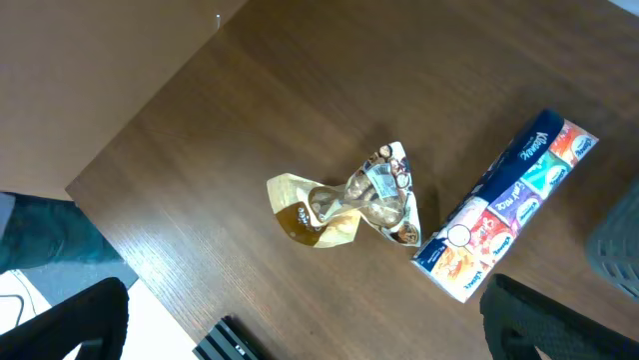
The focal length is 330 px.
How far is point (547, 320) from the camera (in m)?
0.066
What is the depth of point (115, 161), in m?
0.554
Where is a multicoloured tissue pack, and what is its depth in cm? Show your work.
Location: (457, 256)
Edges: (436, 283), (569, 122)
Apparent span = √((569 − 436)² + (283 − 122)²) = 209 px
Physical span ≈ 26.6 cm
Depth = focal length × physical span / apparent span = 330 × 26.6 / 209 = 42.0 cm
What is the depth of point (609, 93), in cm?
47.1
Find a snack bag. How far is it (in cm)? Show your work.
Location: (318, 210)
Edges: (284, 229), (413, 192)
Apparent span = √((413 − 284)² + (229 − 192)²) = 134 px
Physical span ≈ 18.1 cm
Depth = focal length × physical span / apparent span = 330 × 18.1 / 134 = 44.6 cm
